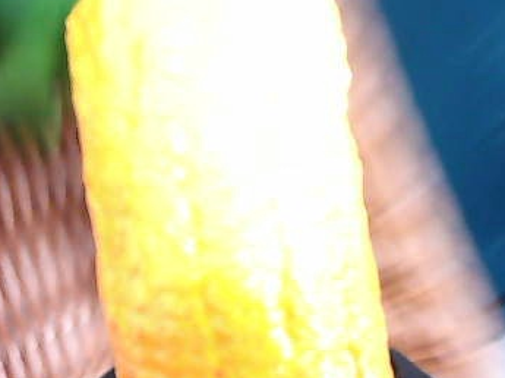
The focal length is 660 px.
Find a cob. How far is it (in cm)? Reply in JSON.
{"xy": [233, 255], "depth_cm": 8.5}
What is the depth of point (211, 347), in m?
0.086
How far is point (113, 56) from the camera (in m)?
0.086
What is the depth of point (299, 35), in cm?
9.0
